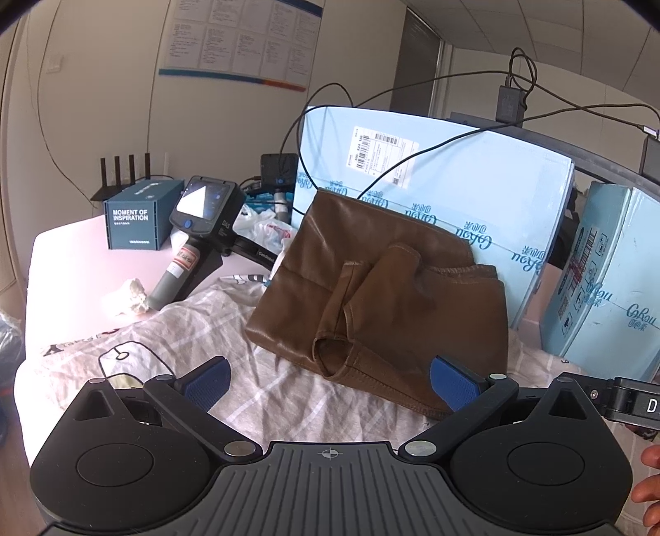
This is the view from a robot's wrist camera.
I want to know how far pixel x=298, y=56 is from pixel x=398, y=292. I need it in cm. 235.4 cm
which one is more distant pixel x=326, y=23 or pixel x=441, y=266 pixel x=326, y=23
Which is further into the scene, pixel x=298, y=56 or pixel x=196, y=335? pixel x=298, y=56
